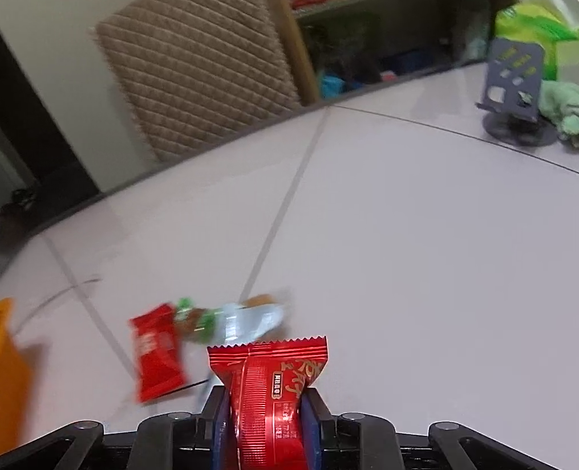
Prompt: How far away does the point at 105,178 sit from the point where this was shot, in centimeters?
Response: 142

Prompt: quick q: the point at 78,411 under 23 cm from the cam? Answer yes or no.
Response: no

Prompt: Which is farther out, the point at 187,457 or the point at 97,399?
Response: point at 97,399

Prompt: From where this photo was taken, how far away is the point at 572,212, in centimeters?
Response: 30

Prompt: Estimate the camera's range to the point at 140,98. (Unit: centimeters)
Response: 103

